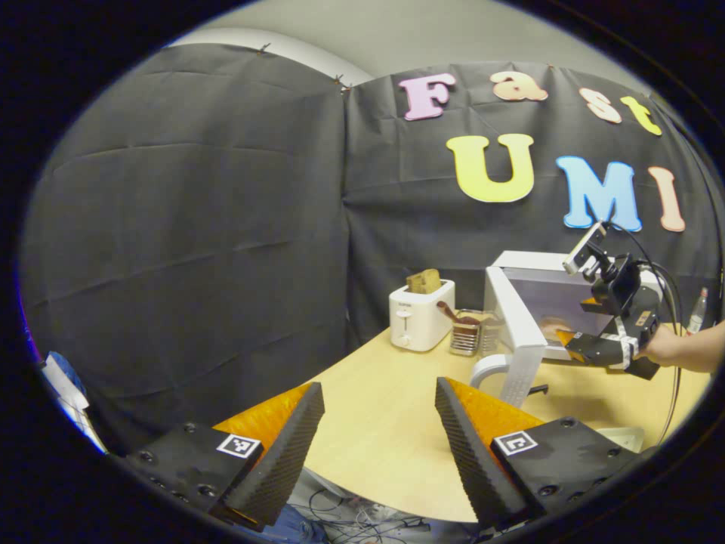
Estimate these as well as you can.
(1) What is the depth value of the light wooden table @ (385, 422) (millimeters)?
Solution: approximately 361 millimeters
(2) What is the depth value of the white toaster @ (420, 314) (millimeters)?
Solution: approximately 588 millimeters
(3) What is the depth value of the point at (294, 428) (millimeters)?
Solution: approximately 83 millimeters
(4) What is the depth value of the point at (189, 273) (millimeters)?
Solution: approximately 540 millimeters
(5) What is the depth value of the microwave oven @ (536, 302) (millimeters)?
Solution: approximately 425 millimeters
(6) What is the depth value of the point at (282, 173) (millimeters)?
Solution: approximately 768 millimeters
